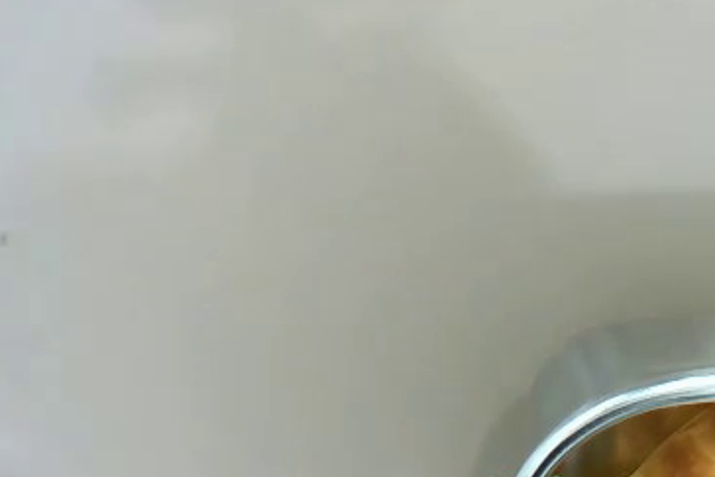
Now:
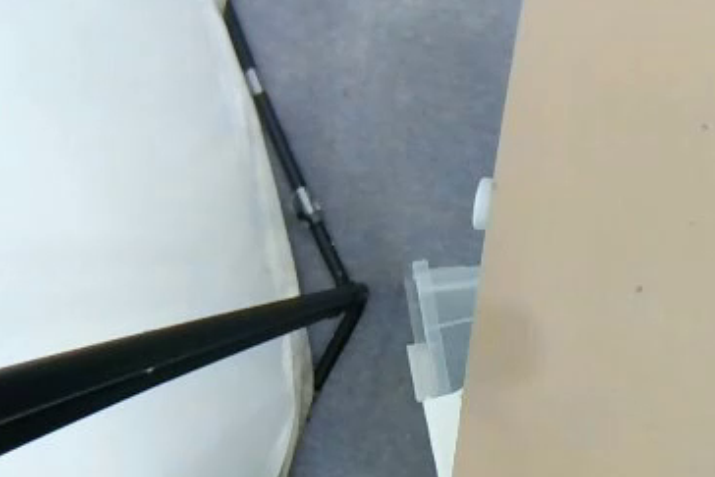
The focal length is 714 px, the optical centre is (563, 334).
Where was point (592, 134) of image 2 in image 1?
out of view
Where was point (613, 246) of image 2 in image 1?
out of view
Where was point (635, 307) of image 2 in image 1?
[7, 268]
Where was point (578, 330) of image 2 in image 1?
out of view
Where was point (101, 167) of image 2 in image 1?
out of view
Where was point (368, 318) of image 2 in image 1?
hidden
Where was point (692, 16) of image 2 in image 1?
out of view
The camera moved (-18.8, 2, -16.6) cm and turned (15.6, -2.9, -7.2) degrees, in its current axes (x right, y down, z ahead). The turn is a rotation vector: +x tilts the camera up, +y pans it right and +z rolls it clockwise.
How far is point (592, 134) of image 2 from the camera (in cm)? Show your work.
Same point in image 1: out of view, so can't triangulate
Depth by eye ≈ 32.7 cm
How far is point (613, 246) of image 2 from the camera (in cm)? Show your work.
Same point in image 1: out of view, so can't triangulate
Depth by eye ≈ 33.4 cm
